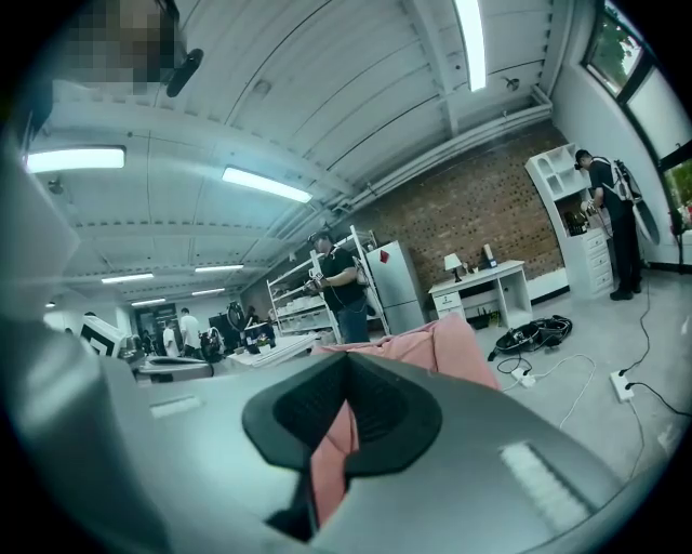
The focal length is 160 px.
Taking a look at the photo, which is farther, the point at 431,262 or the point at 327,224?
the point at 327,224

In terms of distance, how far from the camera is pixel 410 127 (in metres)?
1.774

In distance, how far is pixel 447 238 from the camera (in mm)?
2311

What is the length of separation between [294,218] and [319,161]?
4.210 feet

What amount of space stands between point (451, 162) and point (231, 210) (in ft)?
12.343

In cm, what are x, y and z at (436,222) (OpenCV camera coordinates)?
(139.3, -78.9, 238.2)

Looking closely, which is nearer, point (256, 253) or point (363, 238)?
point (363, 238)

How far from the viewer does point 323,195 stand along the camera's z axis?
290.5cm

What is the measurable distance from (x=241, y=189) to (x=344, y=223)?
2.037m

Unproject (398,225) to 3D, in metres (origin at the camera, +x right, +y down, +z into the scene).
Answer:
(0.861, -0.808, 2.749)

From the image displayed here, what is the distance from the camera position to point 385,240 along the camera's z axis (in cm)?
290.7

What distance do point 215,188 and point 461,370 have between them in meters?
3.006

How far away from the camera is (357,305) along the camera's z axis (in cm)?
159.0

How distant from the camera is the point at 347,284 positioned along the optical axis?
61.20 inches

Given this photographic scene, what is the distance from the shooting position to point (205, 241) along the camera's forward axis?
276.5cm

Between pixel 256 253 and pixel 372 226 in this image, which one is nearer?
pixel 372 226

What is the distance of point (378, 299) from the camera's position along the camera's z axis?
2.378 m

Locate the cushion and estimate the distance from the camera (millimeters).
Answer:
(443, 338), 492 millimeters
